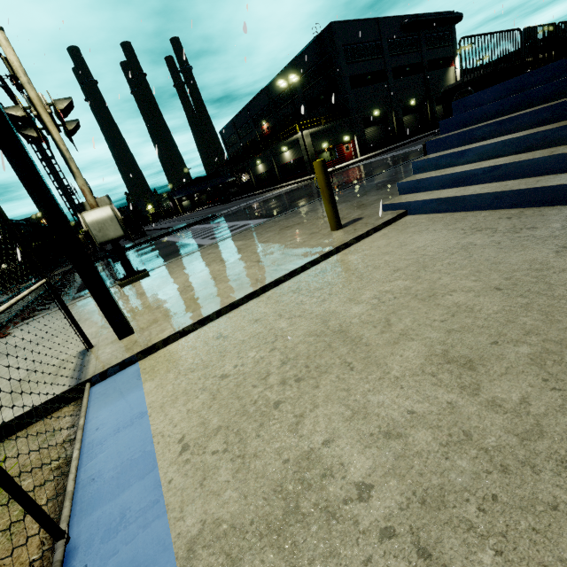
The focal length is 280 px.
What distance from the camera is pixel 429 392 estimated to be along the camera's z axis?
4.93 ft

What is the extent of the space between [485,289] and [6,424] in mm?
4188

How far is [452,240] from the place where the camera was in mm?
3234

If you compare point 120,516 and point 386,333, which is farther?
point 386,333

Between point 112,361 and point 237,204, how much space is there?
3239 centimetres

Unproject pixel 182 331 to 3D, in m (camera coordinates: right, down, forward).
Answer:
(-1.13, 0.54, 3.16)

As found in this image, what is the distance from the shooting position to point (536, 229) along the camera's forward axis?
9.27 ft

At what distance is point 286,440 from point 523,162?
443cm

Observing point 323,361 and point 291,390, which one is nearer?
point 291,390

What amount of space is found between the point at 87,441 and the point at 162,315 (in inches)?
74.2

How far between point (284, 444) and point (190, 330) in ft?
6.66

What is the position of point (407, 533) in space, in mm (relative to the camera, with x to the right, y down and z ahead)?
(439, 889, 1007)

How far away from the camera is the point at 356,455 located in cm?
132

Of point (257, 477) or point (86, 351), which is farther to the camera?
point (86, 351)

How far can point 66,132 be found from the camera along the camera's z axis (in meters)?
6.25

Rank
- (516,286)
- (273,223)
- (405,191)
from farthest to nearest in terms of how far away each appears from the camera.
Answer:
1. (273,223)
2. (405,191)
3. (516,286)

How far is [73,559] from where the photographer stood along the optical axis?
1.30m

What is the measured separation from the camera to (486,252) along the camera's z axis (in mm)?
2721

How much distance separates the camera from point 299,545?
1.08 metres

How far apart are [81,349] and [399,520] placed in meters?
3.93

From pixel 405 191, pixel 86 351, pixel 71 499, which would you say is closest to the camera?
pixel 71 499

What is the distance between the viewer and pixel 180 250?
11609 mm

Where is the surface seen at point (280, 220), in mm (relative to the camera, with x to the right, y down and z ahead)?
(-92, -1871, 8375)
